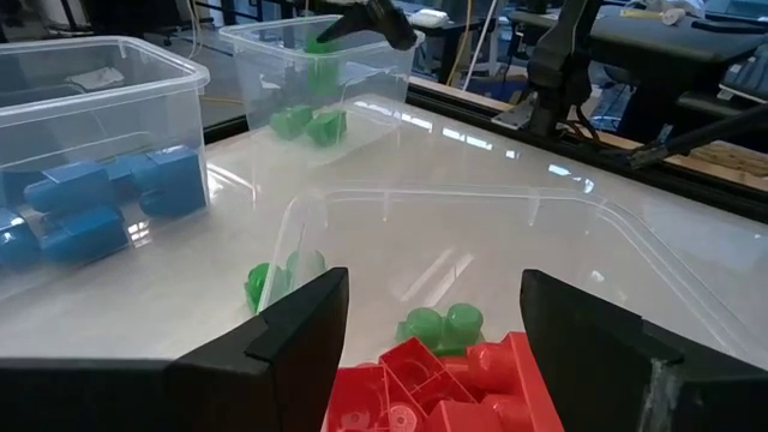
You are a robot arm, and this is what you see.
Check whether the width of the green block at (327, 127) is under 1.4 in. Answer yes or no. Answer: No
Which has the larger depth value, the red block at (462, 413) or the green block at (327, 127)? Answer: green block
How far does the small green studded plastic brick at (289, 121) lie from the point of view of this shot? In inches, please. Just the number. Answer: 20.6
